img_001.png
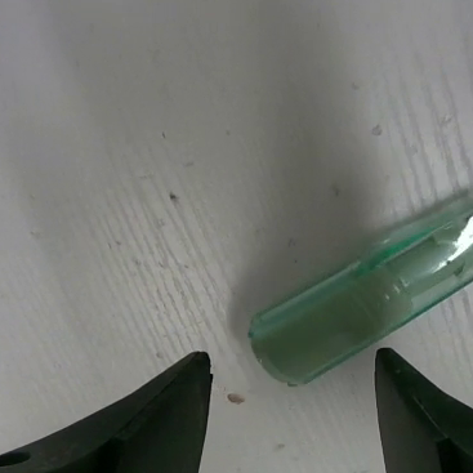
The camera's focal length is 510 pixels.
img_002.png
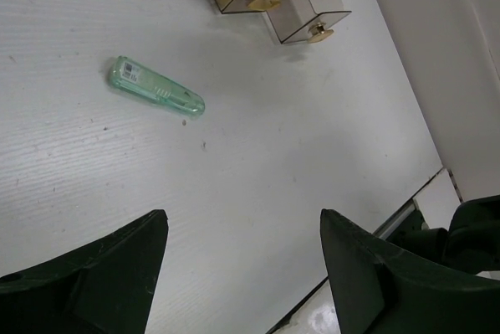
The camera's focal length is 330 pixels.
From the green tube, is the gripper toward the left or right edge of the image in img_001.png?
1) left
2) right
1) left
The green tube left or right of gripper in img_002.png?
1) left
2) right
1) left
